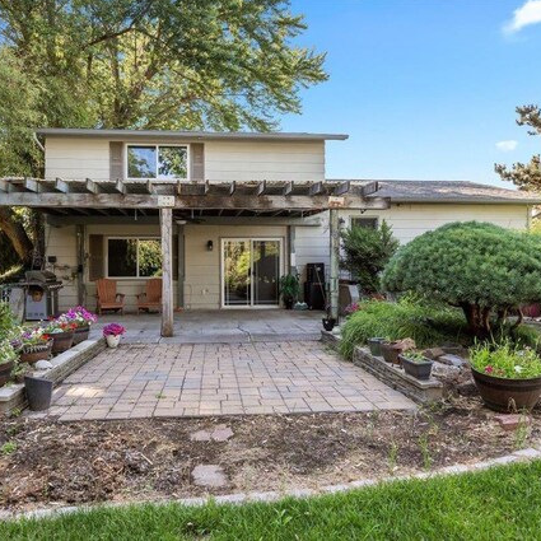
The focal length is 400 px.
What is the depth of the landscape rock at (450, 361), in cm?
439.3
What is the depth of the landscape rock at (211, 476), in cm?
244.1
